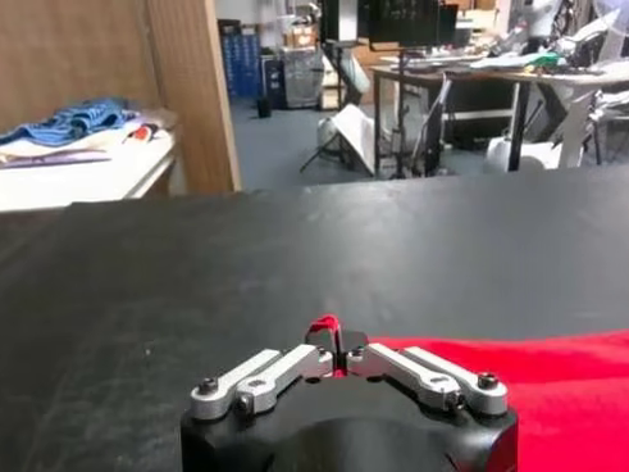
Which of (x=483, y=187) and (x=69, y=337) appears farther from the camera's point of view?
(x=483, y=187)

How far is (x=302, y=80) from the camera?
18.964ft

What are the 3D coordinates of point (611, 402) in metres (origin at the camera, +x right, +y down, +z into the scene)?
(0.138, 0.077, 0.192)

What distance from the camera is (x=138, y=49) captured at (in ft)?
3.864

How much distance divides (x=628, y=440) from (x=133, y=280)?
334 mm

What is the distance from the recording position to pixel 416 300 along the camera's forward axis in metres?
0.300

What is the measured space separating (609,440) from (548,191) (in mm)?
356

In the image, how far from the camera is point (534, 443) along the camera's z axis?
0.178 m

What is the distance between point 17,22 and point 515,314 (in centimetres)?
132.8

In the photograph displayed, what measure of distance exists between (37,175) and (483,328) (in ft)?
2.315

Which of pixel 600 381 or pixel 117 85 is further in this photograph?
pixel 117 85

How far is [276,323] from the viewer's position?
0.931 ft

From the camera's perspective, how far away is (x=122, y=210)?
19.32 inches

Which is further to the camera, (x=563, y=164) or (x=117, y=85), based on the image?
(x=563, y=164)

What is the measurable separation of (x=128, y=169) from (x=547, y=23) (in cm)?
259.4

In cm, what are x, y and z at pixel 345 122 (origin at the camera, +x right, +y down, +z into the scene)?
(22.7, -83.4, 310.6)

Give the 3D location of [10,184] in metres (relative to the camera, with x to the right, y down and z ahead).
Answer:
(-0.462, -0.079, 0.640)

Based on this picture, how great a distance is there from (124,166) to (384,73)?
7.140ft

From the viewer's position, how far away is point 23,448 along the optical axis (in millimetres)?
203

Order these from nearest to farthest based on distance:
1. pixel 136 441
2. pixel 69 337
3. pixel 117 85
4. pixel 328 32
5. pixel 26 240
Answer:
pixel 136 441
pixel 69 337
pixel 26 240
pixel 117 85
pixel 328 32

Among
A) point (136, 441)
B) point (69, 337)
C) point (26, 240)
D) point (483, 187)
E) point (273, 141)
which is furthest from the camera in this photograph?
point (273, 141)

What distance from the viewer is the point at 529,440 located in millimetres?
179

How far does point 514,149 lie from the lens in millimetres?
2238
